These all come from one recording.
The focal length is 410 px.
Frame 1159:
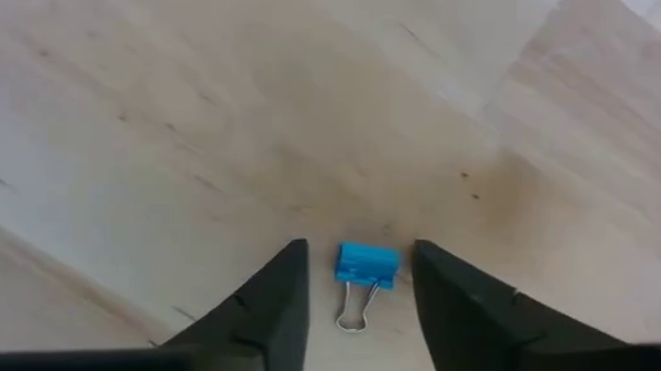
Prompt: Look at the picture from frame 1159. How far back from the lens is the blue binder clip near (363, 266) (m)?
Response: approx. 0.107 meters

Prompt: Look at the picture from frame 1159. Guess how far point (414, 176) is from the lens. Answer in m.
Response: approx. 0.107 meters

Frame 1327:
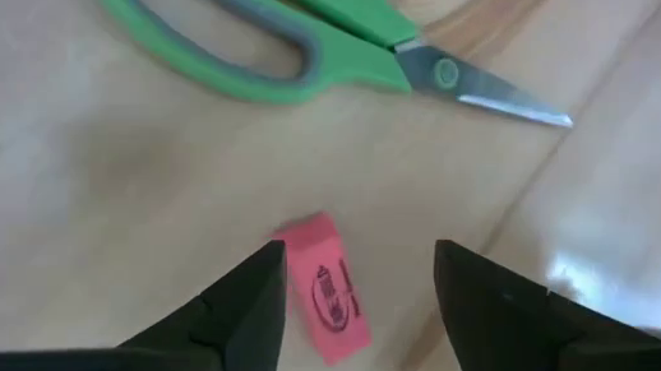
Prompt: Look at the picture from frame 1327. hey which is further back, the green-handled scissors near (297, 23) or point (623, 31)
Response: point (623, 31)

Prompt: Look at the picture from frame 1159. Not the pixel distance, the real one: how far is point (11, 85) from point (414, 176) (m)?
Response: approx. 0.101 meters

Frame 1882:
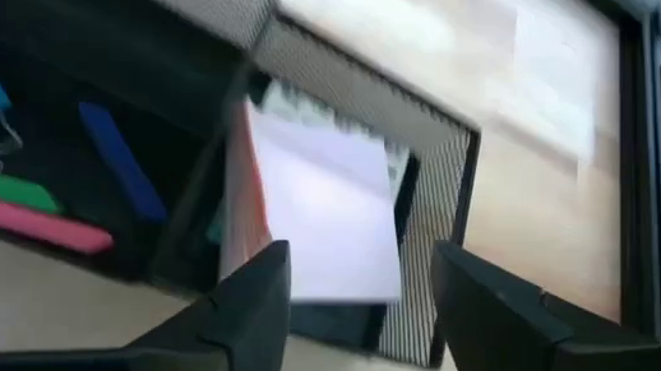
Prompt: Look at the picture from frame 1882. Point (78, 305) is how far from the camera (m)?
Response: approx. 0.151 meters

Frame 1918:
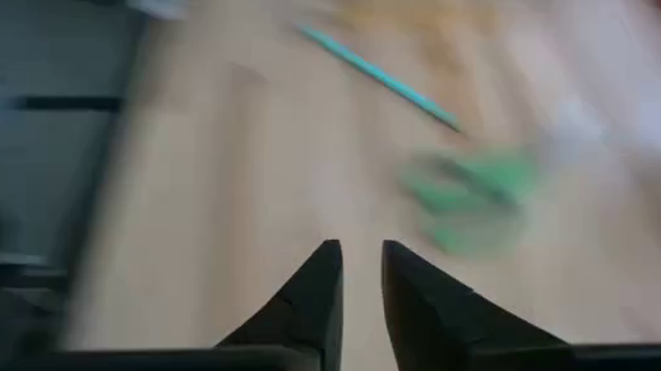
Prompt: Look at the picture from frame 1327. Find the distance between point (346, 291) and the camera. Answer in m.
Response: approx. 0.144 meters

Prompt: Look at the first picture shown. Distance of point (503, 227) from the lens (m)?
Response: approx. 0.111 meters

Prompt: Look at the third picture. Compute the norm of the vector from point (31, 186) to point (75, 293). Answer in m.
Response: approx. 0.043 meters

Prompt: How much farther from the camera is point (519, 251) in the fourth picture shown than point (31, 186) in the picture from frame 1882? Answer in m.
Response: 0.127 meters

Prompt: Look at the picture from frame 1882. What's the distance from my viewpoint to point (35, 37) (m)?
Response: approx. 0.162 meters

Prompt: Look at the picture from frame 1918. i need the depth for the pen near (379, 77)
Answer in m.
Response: approx. 0.349 meters

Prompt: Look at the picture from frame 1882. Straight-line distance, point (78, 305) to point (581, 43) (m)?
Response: approx. 0.375 meters

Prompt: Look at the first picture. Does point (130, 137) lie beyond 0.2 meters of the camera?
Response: no

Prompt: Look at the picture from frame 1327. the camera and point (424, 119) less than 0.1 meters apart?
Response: no

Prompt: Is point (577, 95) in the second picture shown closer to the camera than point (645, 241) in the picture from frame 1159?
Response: no

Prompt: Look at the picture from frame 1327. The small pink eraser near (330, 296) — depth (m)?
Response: approx. 0.142 meters

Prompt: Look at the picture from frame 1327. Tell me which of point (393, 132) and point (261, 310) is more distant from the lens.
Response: point (393, 132)

